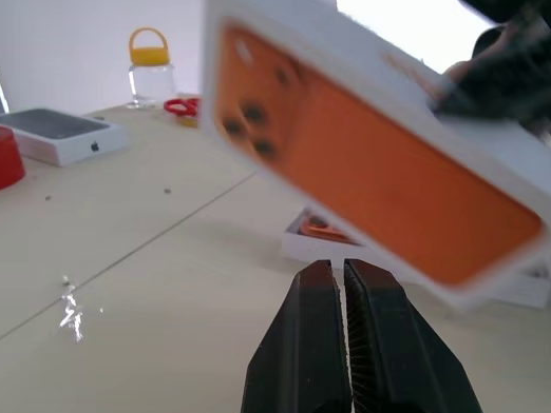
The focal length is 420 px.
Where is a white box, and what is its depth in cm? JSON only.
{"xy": [490, 174], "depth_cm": 15.6}
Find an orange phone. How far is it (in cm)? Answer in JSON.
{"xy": [309, 153], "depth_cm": 18.2}
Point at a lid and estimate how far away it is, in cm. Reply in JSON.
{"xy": [143, 56], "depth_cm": 68.7}
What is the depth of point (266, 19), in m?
0.15
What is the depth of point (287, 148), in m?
0.18
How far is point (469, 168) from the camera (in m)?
0.16
